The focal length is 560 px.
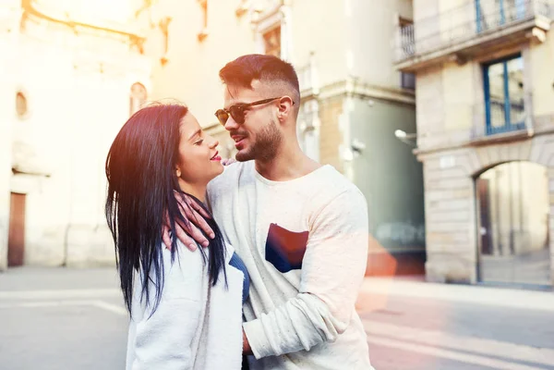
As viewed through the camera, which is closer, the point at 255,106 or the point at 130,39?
the point at 255,106

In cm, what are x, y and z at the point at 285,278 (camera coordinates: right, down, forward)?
(3, 33, 194)

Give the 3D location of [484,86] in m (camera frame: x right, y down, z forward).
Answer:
(5.51, -2.62, 14.87)

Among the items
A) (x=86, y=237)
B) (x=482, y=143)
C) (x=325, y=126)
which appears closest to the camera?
(x=482, y=143)

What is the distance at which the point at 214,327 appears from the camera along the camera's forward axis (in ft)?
5.77

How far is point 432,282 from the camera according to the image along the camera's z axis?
15297 millimetres

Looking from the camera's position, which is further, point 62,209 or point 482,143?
point 62,209

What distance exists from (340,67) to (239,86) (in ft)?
50.5

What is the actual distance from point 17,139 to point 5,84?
253cm

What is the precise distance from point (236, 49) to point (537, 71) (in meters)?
11.4

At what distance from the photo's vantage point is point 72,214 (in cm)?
2197

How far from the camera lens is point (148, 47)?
27.4 metres

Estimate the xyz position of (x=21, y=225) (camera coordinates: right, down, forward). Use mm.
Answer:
(-9455, 1488, 20703)

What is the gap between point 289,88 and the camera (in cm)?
221

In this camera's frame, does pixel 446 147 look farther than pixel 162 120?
Yes

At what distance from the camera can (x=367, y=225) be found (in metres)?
1.97

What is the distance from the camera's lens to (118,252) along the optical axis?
1945mm

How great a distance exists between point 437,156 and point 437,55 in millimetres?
2775

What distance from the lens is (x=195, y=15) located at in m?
24.2

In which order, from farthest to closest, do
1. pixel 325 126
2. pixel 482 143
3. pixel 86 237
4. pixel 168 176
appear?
pixel 86 237
pixel 325 126
pixel 482 143
pixel 168 176

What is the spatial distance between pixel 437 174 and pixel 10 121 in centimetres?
1415

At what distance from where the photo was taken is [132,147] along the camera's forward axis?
1912mm

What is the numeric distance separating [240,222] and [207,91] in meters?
21.4
